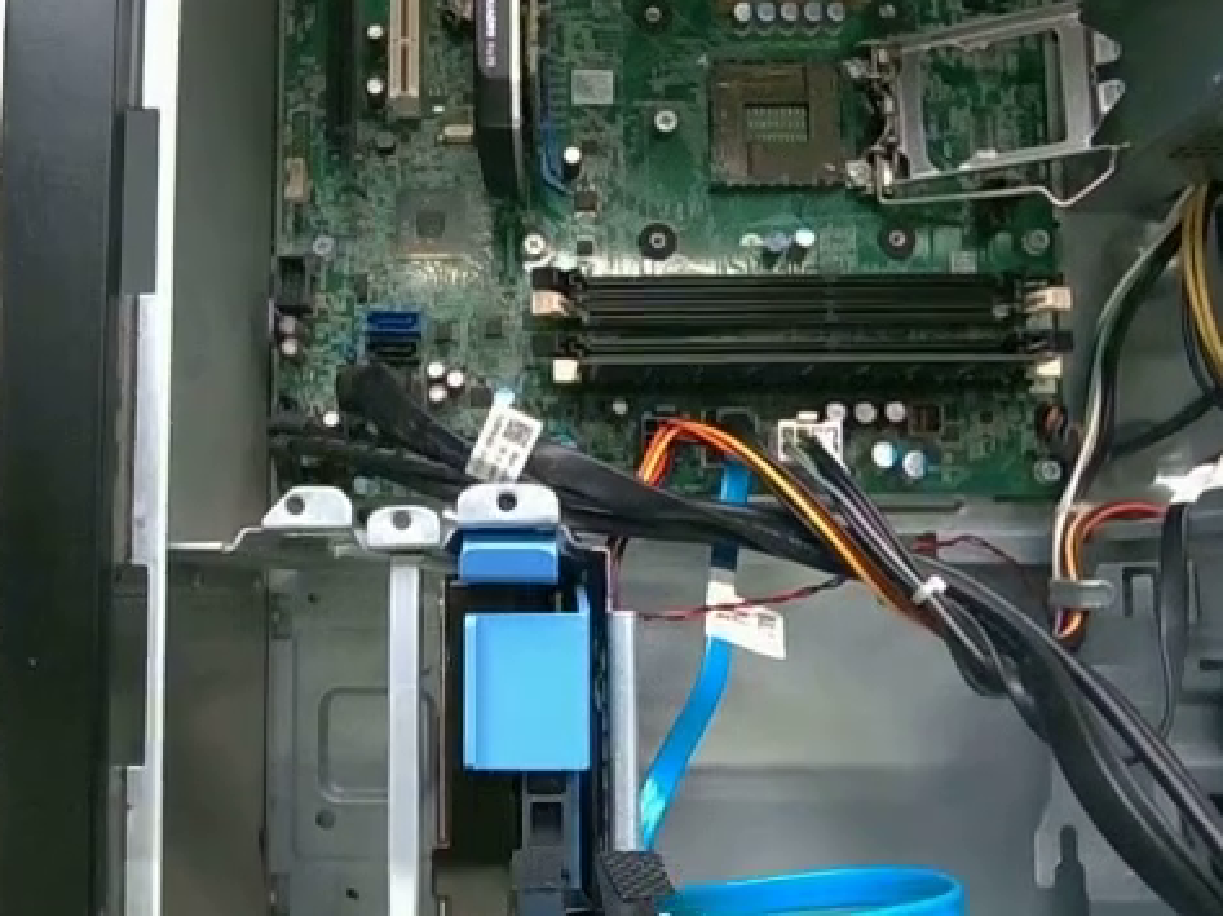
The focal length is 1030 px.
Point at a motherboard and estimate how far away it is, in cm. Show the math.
Location: (590, 109)
Endpoints: (283, 183), (1022, 183)
Apparent size = 1022 - 283 = 739 px
True size ≈ 22.7 cm
Distance = focal length · true size / apparent size = 1030 · 22.7 / 739 = 31.6 cm
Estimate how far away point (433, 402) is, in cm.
31.1
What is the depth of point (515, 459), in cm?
24.7
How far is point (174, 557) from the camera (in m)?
0.17
